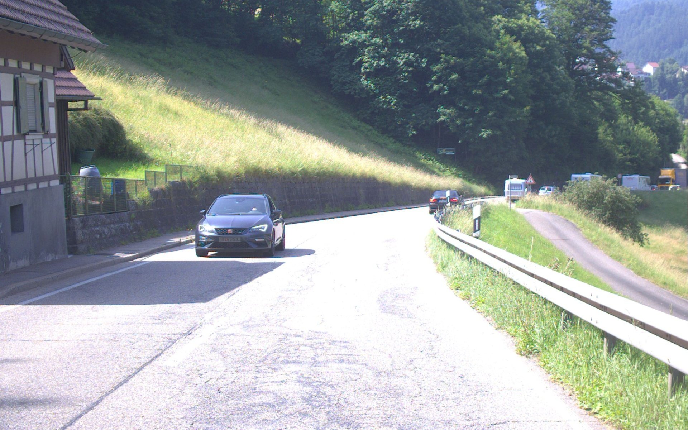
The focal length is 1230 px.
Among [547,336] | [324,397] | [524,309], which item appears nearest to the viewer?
[324,397]

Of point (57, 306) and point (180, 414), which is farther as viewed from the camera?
point (57, 306)

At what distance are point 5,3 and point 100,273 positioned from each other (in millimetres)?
5588

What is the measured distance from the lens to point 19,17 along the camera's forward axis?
18.9 meters

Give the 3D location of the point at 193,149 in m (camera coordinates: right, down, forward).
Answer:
(-5.88, -2.41, 48.73)

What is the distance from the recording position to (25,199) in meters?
21.7

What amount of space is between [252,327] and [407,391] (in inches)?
176

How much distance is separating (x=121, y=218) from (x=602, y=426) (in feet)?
78.8

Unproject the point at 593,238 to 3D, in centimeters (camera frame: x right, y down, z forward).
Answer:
(1468, 159, 7160)

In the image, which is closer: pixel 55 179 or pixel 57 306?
pixel 57 306

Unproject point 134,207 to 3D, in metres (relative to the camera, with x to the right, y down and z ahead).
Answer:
(-5.69, -0.09, 33.75)

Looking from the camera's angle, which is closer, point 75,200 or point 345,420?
point 345,420

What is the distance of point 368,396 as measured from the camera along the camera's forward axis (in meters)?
9.18

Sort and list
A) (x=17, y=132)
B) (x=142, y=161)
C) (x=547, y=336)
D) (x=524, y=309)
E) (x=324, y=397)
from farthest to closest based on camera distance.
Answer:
(x=142, y=161)
(x=17, y=132)
(x=524, y=309)
(x=547, y=336)
(x=324, y=397)

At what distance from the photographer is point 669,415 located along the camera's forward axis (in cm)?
768

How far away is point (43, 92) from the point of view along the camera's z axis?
77.4 ft

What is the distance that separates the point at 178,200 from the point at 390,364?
31.5 meters

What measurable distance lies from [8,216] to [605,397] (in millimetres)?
14147

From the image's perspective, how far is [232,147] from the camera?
52.9 meters

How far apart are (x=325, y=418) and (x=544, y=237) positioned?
54035 millimetres

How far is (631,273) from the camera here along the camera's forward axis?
6323 centimetres

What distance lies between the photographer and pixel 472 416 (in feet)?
28.1

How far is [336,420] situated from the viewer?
8.24 meters
